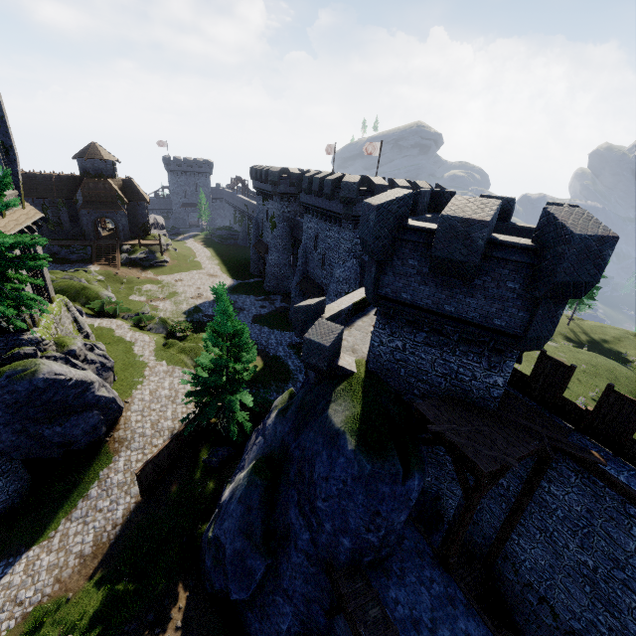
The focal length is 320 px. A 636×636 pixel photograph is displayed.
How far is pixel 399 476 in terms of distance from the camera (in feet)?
34.8

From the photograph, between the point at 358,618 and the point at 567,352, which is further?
the point at 567,352

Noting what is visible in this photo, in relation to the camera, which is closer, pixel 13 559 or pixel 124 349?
pixel 13 559

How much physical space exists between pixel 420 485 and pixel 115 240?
57.2m

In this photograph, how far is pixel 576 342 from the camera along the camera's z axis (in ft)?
163

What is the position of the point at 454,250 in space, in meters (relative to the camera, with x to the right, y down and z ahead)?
(4.00, -1.96, 9.30)

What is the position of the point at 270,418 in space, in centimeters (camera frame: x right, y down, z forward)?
(-245, 523, 1648)

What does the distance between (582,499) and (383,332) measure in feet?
26.8

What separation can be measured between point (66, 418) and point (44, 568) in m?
6.70

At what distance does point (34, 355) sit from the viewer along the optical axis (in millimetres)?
16594

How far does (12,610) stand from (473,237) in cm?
2336

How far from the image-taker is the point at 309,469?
498 inches

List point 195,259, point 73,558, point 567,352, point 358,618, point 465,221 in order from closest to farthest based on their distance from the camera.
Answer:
point 465,221, point 358,618, point 73,558, point 567,352, point 195,259

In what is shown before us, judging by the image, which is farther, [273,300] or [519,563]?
[273,300]

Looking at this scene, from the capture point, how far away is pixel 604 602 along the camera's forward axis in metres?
9.82

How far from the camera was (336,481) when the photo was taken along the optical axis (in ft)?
37.3

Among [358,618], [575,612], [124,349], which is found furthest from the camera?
[124,349]

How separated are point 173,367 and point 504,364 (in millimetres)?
23531

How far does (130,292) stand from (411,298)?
4329 centimetres

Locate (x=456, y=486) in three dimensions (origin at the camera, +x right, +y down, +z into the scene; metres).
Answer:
(5.64, 6.85, 12.94)

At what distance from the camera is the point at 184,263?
56.4 m

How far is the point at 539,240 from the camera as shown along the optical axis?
8.60 meters

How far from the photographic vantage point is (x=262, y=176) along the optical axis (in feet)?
148
